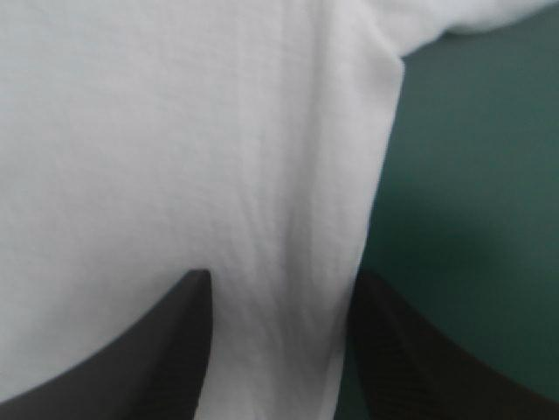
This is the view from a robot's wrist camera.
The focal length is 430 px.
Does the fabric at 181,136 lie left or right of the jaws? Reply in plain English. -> The lateral correction needed for the fabric at 181,136 is to the left.
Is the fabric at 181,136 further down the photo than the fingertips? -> No.
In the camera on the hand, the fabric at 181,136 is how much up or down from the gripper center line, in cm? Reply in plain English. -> Measured in the wrist cam image, the fabric at 181,136's vertical distance from the end effector's aim line is 4.6 centimetres up.
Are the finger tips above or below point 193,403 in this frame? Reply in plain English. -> In the frame, the finger tips are above point 193,403.
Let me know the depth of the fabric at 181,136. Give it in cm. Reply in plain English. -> Along the camera's viewing axis, the fabric at 181,136 is 11.6 centimetres out.
